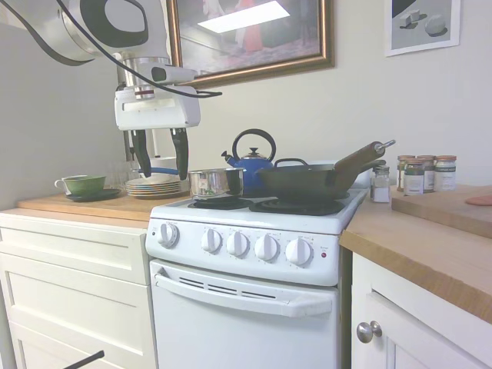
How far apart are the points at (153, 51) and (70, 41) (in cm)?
12.7
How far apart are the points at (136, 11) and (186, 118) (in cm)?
17.9
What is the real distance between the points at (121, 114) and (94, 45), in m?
0.168
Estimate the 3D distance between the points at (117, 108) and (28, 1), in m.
0.210
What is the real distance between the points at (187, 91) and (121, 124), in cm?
18.4
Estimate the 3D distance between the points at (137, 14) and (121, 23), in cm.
3.6
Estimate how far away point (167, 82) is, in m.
0.523
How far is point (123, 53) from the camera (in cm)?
53.2
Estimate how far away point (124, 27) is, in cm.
46.1
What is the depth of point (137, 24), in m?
0.481
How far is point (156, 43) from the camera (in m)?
0.539
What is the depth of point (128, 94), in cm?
59.3
